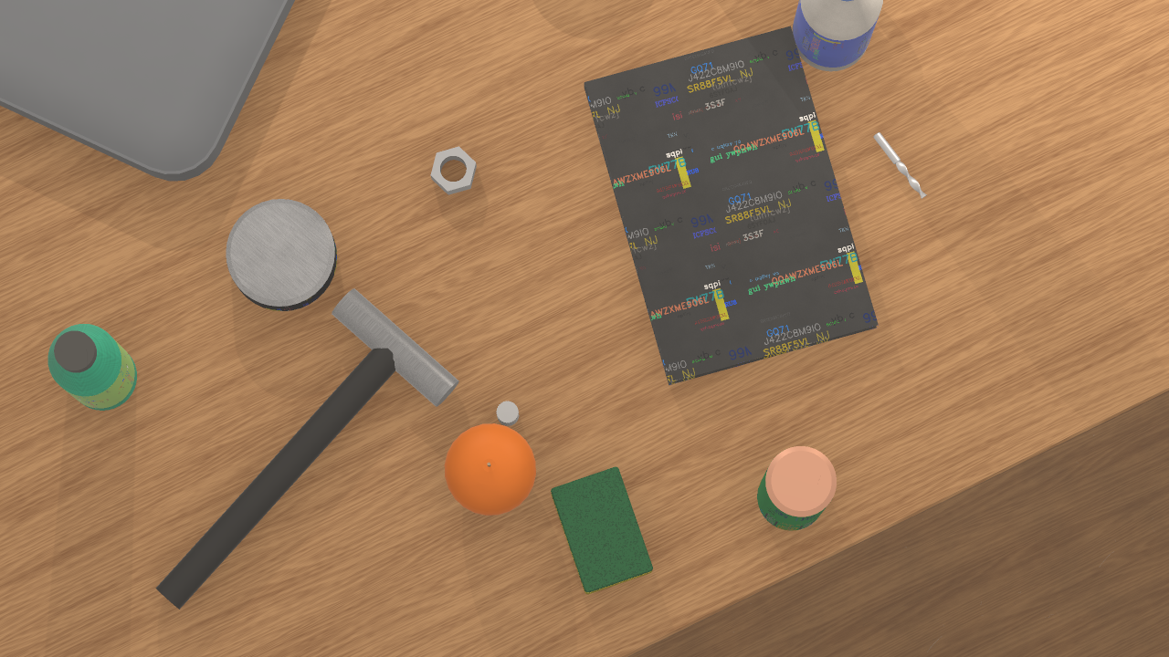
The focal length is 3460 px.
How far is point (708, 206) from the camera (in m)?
2.719
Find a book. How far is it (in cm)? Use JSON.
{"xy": [730, 205], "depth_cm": 271.9}
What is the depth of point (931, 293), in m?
2.726
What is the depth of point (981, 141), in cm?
274.3
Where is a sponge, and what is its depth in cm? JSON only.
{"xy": [602, 530], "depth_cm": 267.4}
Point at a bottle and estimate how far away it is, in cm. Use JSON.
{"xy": [92, 367], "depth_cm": 258.3}
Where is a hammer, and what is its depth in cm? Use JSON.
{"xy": [314, 436], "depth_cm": 268.5}
